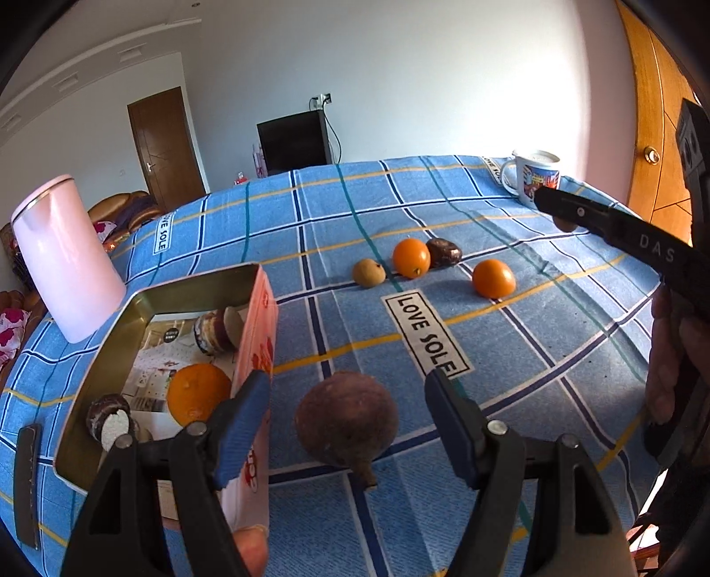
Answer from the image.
Query: Tell me how far into the scene the surface at <292, 409> sits, measured from the camera.
Options: 23.2 inches | 12.1 inches | 6.3 inches | 3.3 inches
Result: 6.3 inches
Query: What is the distance between the camera and the surface at <542, 267>?
Options: 4.2 inches | 9.2 inches
Result: 9.2 inches
Query: how much further back is the surface at <125, 207> compared to the surface at <274, 148>
Options: 42.7 inches | 8.8 inches | 14.9 inches | 25.3 inches
Result: 25.3 inches
Query: Given 14 inches, is the surface at <530, 137> nearer the camera than that?
Options: No | Yes
Result: No
Query: Depth reading at the surface at <316, 127>?
Options: 78.8 inches | 53.4 inches
Result: 53.4 inches
